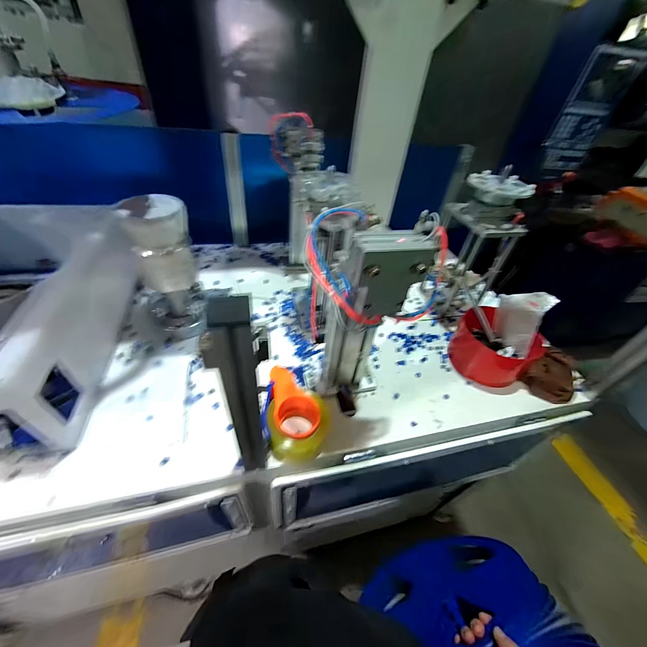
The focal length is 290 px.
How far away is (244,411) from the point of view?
36.0cm

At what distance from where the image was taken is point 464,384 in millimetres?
655

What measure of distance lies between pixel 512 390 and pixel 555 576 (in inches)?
40.01

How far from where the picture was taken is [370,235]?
34.4 centimetres

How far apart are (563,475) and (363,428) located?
1307mm

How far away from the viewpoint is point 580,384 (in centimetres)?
66.6

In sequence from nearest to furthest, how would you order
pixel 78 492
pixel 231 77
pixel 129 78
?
pixel 78 492 → pixel 129 78 → pixel 231 77

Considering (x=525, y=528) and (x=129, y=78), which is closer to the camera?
(x=129, y=78)

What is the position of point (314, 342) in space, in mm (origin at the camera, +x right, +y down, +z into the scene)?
(-23, 47, 708)

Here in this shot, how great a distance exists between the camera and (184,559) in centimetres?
111.8

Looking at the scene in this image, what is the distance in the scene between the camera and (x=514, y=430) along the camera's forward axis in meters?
0.62

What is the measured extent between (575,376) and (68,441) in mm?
1056

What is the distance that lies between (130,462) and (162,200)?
1.527ft

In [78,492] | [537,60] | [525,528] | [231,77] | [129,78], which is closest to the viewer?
[78,492]

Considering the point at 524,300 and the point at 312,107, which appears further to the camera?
the point at 312,107

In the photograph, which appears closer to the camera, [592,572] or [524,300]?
[524,300]

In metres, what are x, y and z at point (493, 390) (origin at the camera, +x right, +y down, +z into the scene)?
(0.400, 0.156, 0.675)

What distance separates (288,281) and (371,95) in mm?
543

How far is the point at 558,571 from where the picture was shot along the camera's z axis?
109.9 cm

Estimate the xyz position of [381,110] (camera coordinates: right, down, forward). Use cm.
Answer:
(15.6, -57.7, 77.9)

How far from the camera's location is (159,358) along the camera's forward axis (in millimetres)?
621

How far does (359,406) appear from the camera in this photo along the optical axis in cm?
59.8

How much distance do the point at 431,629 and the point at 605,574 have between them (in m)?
1.17
